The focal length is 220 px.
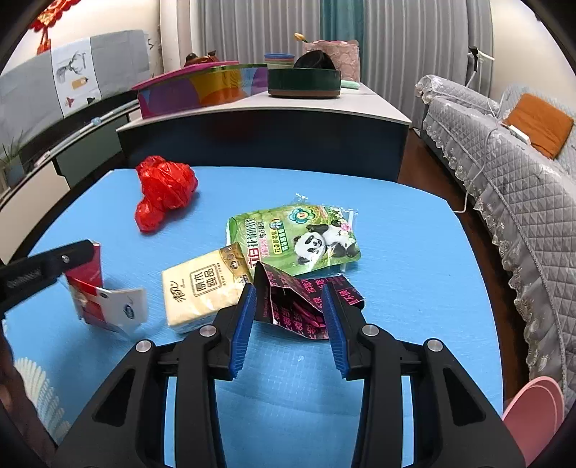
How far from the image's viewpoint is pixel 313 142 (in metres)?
0.301

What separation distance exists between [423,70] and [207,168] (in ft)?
7.036

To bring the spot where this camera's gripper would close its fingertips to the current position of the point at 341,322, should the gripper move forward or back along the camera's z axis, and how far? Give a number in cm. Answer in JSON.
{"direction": "back", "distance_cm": 4.5}

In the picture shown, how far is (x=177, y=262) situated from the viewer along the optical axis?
20.2 centimetres

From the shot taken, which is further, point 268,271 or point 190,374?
point 268,271

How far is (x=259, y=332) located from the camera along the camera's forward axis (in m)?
0.153

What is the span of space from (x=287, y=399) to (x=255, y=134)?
331 millimetres

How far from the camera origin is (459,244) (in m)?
0.210

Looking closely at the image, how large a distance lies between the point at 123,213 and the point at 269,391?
1.030 ft

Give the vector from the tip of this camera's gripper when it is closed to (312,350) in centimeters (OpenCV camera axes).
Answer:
(1.6, 4.4, 1.2)

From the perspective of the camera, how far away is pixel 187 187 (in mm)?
245

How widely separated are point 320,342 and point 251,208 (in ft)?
0.573

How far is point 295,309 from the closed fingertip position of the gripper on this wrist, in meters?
0.019

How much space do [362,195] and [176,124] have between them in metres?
0.336

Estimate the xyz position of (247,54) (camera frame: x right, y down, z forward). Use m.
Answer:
(-0.392, -1.747, 1.567)

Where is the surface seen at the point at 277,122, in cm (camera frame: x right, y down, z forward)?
(-1.6, -16.6, 29.2)

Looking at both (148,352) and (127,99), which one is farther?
(127,99)

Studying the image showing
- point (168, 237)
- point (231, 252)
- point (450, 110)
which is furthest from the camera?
point (450, 110)

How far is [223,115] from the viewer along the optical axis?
0.300 metres

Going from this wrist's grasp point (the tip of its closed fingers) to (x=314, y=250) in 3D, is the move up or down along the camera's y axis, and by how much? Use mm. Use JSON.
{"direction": "up", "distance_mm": 24}

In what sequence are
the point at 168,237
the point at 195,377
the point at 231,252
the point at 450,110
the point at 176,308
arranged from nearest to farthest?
the point at 195,377 → the point at 176,308 → the point at 231,252 → the point at 168,237 → the point at 450,110

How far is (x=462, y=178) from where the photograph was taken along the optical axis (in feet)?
2.488

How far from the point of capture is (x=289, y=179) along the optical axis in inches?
12.12

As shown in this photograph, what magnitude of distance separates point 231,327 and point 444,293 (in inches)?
7.49

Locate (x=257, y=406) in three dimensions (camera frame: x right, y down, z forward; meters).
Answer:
(-0.020, 0.110, 0.112)

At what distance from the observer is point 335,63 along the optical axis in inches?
23.79

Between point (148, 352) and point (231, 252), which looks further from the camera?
point (231, 252)
